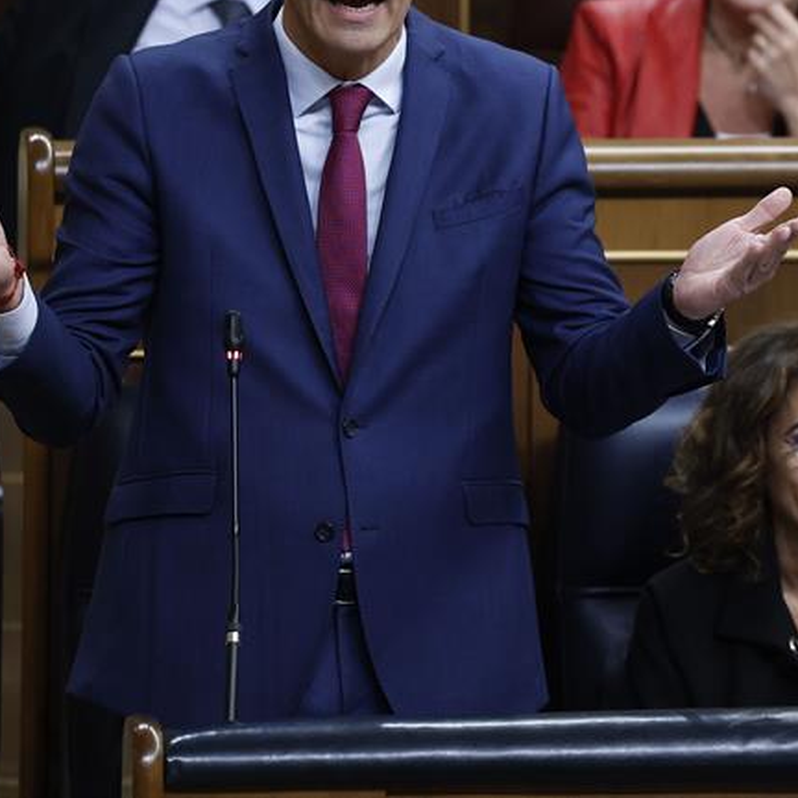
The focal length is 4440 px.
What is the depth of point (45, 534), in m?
5.181
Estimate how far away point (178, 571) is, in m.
4.434
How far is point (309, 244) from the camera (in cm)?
442.4
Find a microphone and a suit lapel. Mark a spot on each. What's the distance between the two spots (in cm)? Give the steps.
Microphone: at (235, 501), depth ≈ 437.5 cm
Suit lapel: at (281, 159), depth ≈ 443.7 cm
Offset in the image plane ≈ 34.1 cm
Depth offset = 443.7 - 437.5 = 6.2 cm
Straight-line distance = sqrt(offset in the image plane^2 + depth offset^2) = sqrt(34.1^2 + 6.2^2) = 34.7 cm
